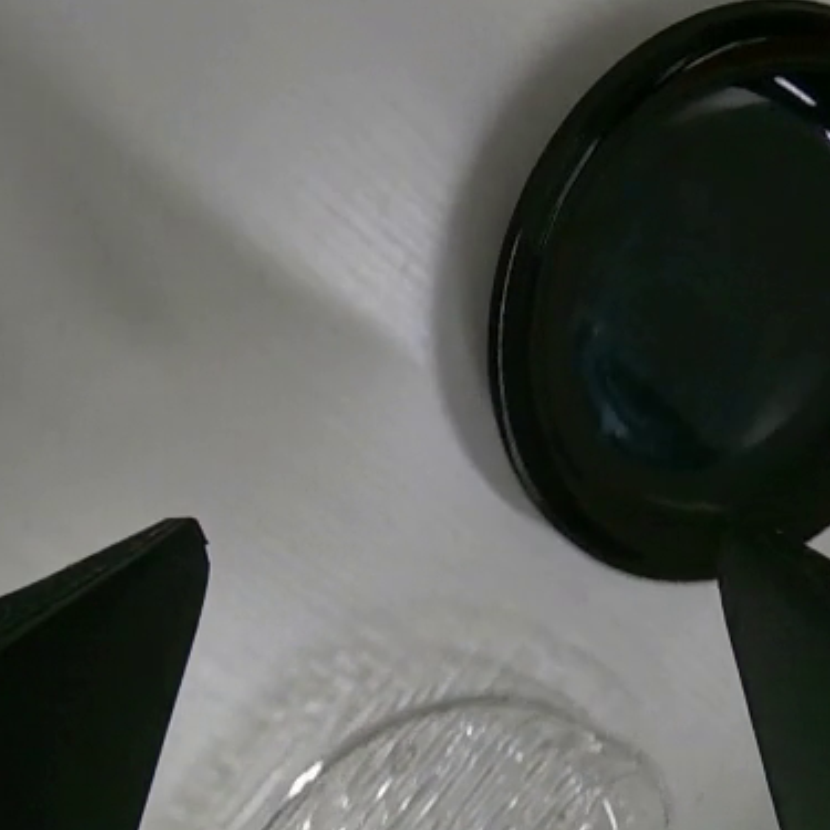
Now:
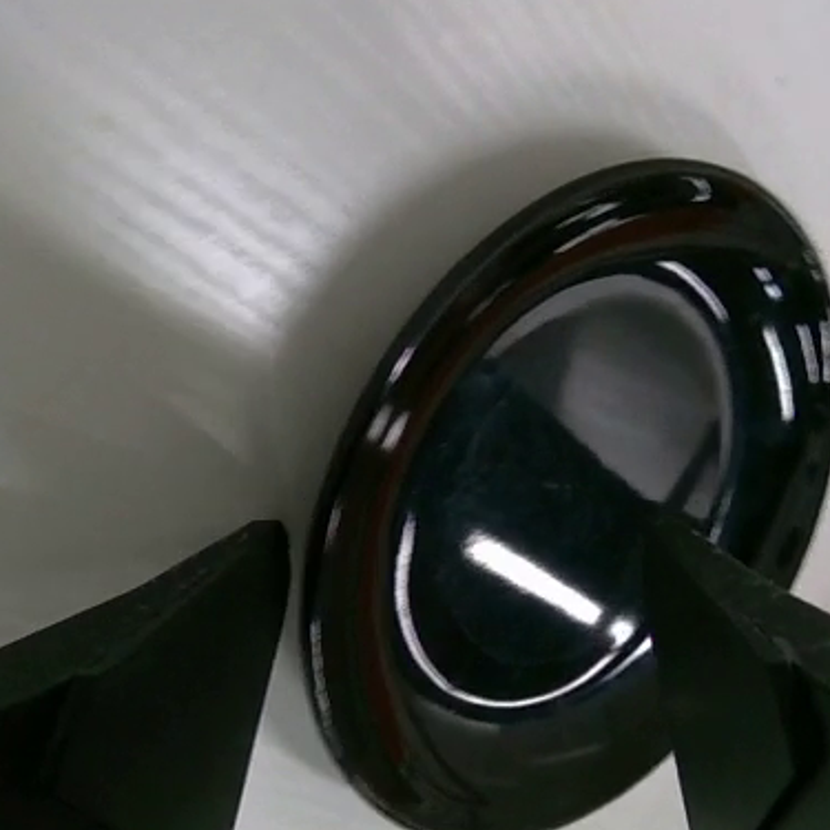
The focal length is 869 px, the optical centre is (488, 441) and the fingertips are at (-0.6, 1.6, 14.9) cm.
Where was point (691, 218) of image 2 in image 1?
[793, 43]
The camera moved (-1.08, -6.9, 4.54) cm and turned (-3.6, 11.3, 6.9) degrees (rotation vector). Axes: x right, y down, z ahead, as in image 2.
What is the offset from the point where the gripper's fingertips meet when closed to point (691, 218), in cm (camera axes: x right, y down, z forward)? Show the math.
Same point in image 1: (793, 43)
Lens distortion: small
Corrected for the turn = (793, 43) rotated by (3.6, -11.3, -6.9) degrees = (566, -30)
Shift in y = -30 - 218 = -248 px
Pixels from centre = -30 - 441 = -471 px
Depth = (focal length * move down - pixels from centre * move ahead) / shift = (869 * (-6.9) - (-471) * 4.54) / (-248) = (-5996.1 - (-2138.34)) / (-248) = -3857.76 / (-248) = 15.6 cm
Right of the camera = (x - centre x) * depth / focal length = (691 - 488) * 15.6 / 869 = 3.6 cm
Down from the camera = (y - centre y) * depth / focal length = (218 - 441) * 15.6 / 869 = -4.0 cm
Offset = (right, down, depth) - fingertips = (3.6, -4.0, 15.6) - (-0.6, 1.6, 14.9) = (4.2, -5.6, 0.7) cm
If I closed now, would that point be between the fingertips? no
